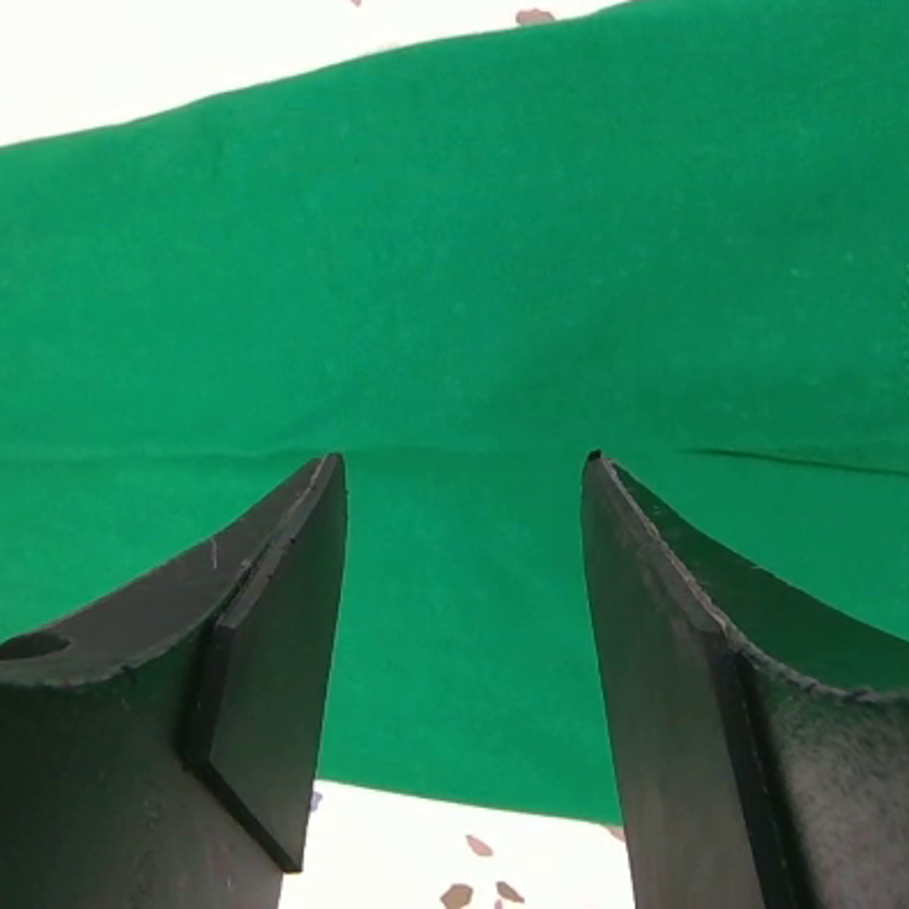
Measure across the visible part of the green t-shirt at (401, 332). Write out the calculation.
Actual span ≈ 22.1 cm
Edges: (337, 67), (515, 805)
Apparent span = √((515 − 337)² + (805 − 67)²) = 759 px
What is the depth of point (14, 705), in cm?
4.3
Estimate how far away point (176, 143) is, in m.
0.257
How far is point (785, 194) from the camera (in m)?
0.211
